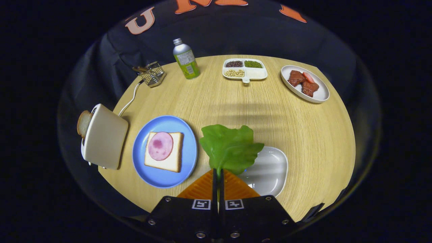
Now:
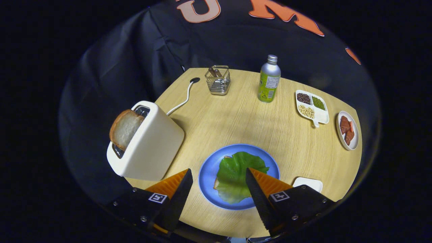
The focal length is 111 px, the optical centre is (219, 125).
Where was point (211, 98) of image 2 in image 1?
[150, 90]
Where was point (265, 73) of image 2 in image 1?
[174, 54]
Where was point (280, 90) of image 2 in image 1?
[210, 65]
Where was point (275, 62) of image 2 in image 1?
[180, 42]
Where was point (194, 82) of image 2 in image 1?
[141, 83]
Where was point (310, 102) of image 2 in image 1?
[241, 65]
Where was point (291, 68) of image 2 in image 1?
[226, 45]
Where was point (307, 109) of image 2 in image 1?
[236, 71]
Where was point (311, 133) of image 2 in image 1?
[243, 92]
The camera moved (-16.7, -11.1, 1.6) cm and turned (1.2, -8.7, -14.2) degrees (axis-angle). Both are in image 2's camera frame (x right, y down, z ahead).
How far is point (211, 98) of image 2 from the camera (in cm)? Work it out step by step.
In image 1: (150, 90)
Lens distortion: too large to triangulate
Estimated depth: about 43.9 cm
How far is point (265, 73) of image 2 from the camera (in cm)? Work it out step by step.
In image 1: (174, 54)
Lens distortion: too large to triangulate
Estimated depth: about 26.7 cm
